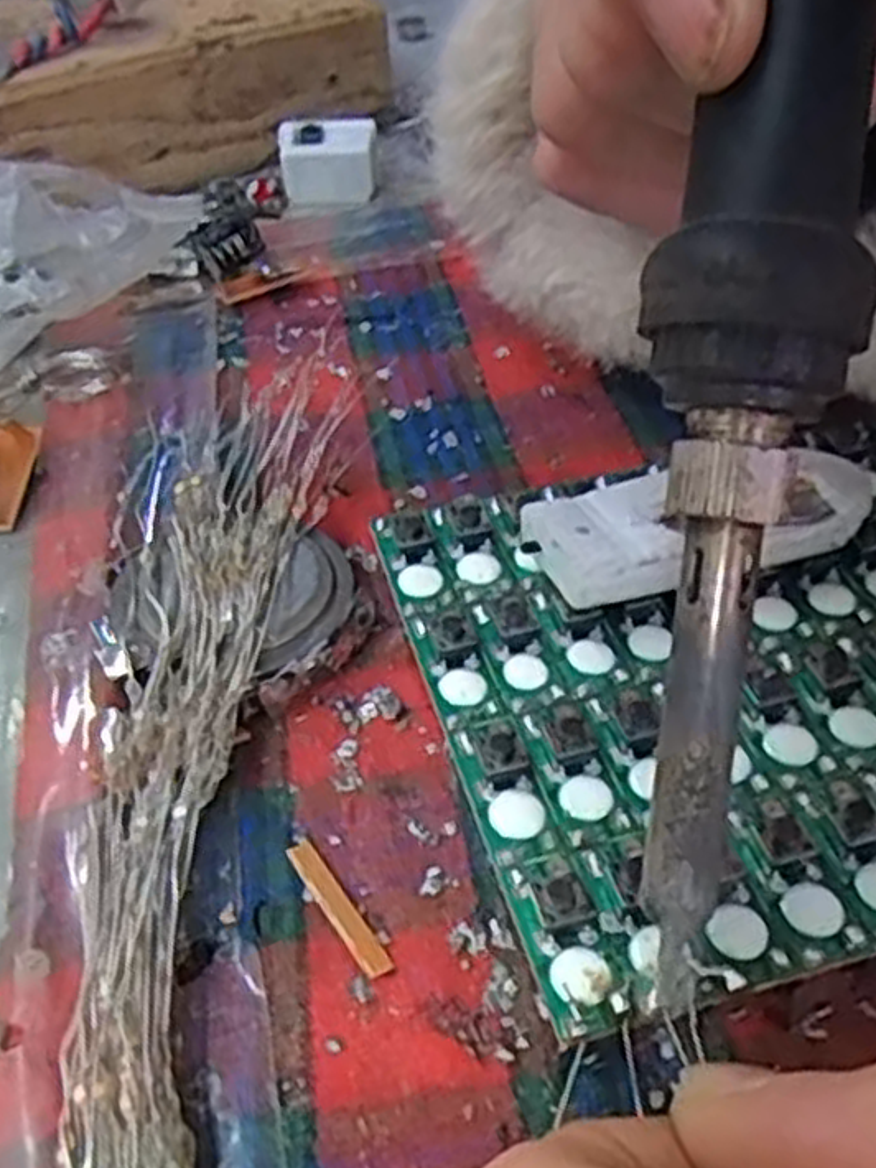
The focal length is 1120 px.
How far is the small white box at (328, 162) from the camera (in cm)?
31.0
